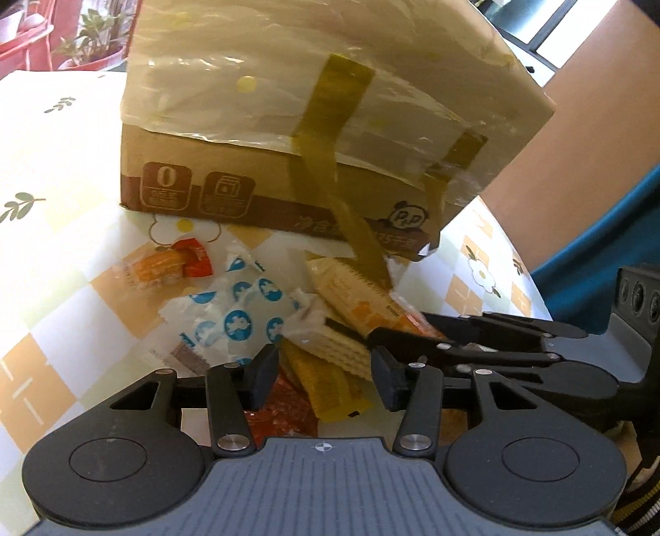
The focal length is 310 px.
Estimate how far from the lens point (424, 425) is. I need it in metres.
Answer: Roughly 0.065 m
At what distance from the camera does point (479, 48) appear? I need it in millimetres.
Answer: Roughly 126 mm
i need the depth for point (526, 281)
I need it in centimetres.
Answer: Roughly 46.0 cm
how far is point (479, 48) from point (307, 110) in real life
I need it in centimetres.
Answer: Roughly 11.1 cm
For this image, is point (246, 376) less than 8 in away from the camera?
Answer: Yes
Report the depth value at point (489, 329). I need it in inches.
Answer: Roughly 7.5 in
